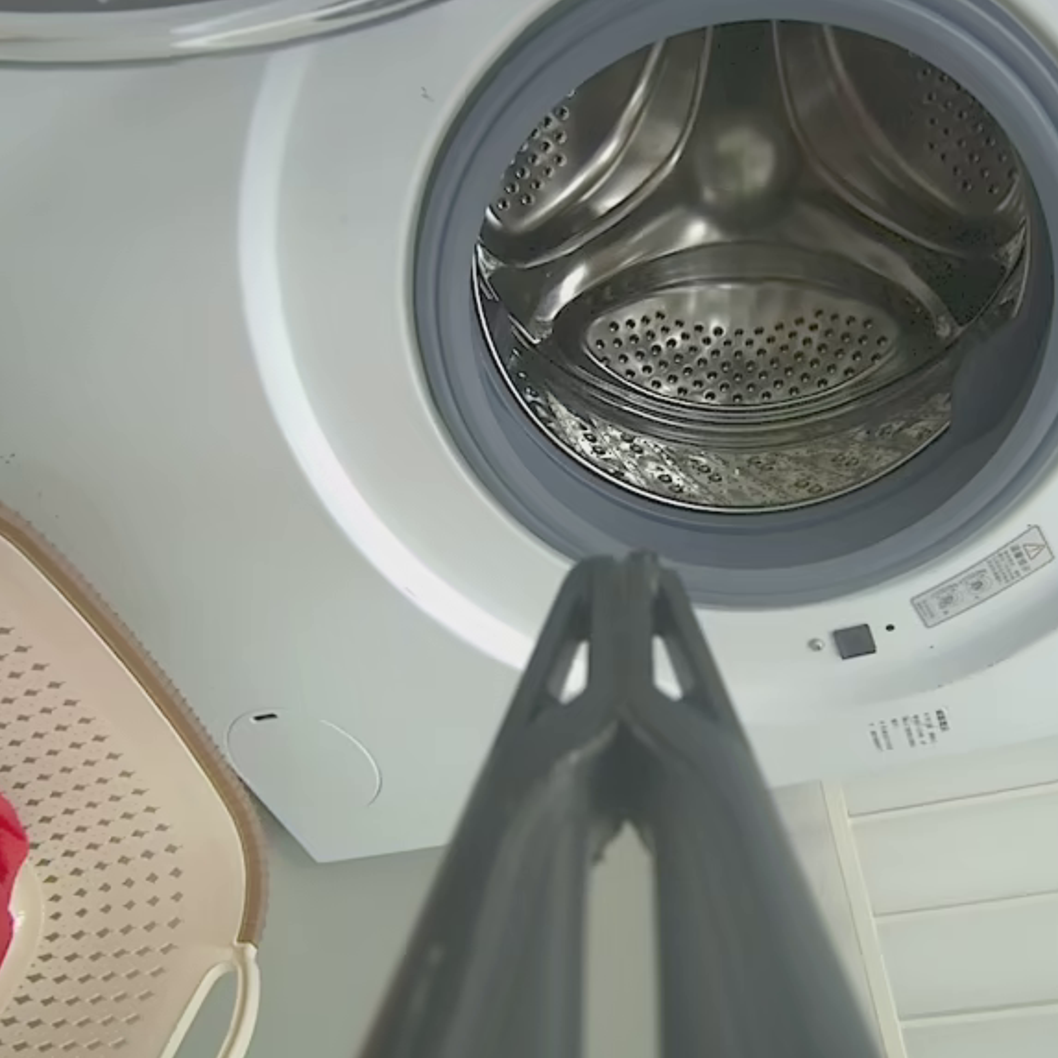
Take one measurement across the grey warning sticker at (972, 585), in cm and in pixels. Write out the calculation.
Real size ≈ 8.3 cm
Edges: (919, 618), (1045, 541)
Size in the image = √((1045 − 919)² + (618 − 541)²) = 148 px
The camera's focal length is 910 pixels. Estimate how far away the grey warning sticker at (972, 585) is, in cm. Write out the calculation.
Depth = focal length × real size ÷ size in the image = 910 × 8.3 ÷ 148 = 51.0 cm
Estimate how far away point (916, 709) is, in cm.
55.4
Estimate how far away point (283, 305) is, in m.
0.465
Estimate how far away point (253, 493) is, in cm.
51.4
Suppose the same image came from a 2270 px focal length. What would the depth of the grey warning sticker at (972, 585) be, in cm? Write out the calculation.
Depth = focal length × real size ÷ size in the image = 2270 × 8.3 ÷ 148 = 127.3 cm
